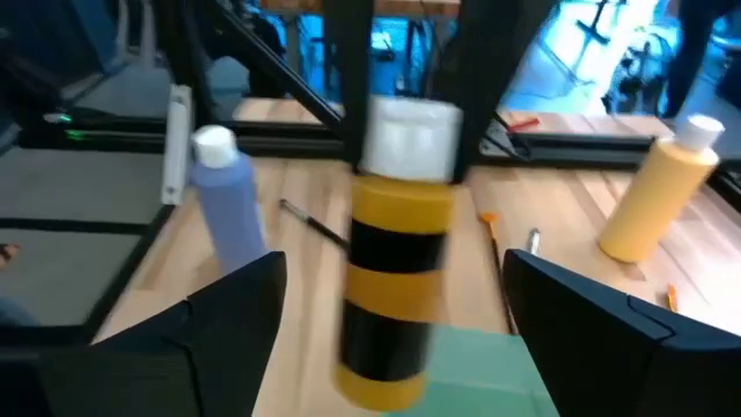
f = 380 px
Along the gripper's own axes, the banded bottle @ column 401, row 290 is offset from the fingertips by 1 millimeter left, 6 millimeters down and 2 millimeters back.
